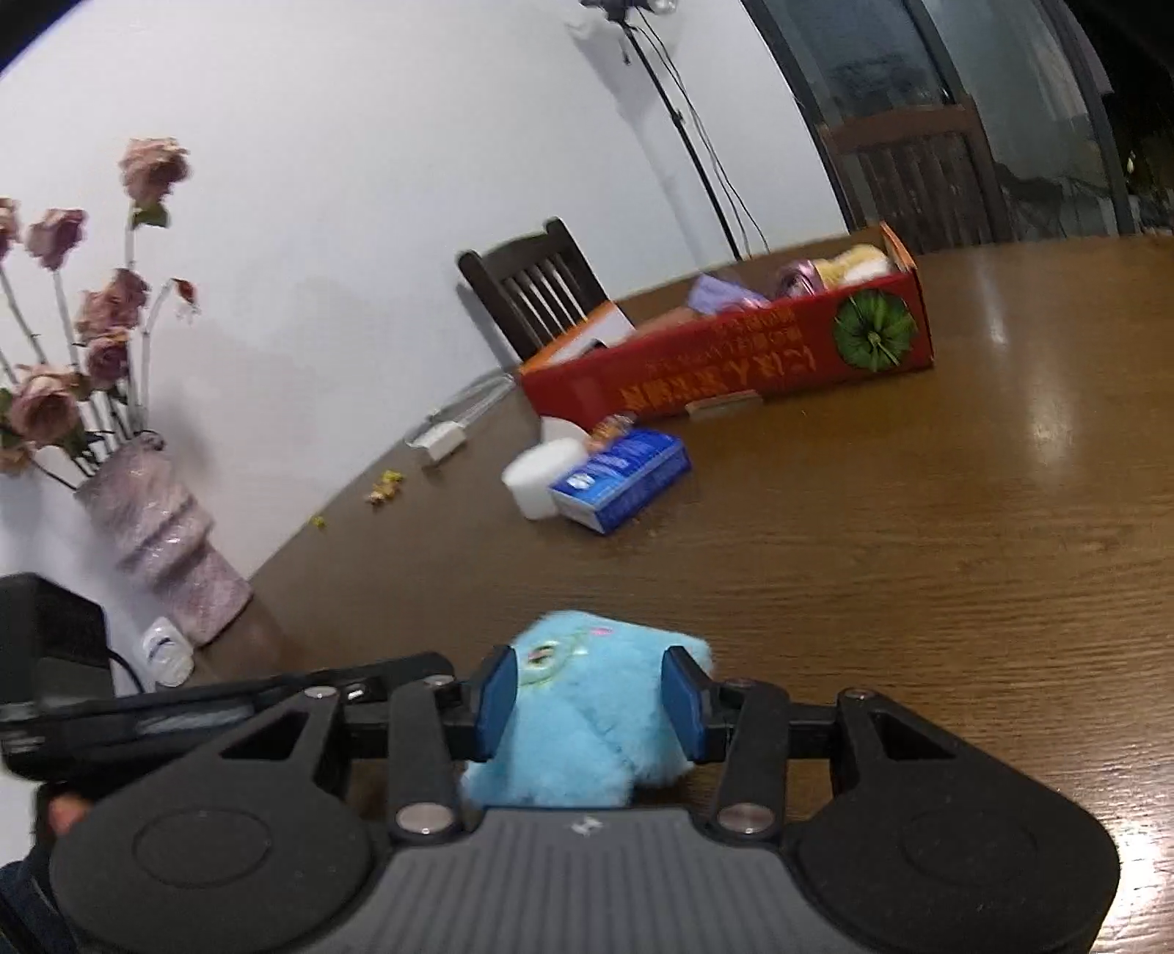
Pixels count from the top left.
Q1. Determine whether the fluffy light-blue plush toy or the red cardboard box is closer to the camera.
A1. the fluffy light-blue plush toy

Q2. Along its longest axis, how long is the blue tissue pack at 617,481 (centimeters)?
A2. 8.2cm

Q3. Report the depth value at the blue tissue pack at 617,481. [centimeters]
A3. 31.0cm

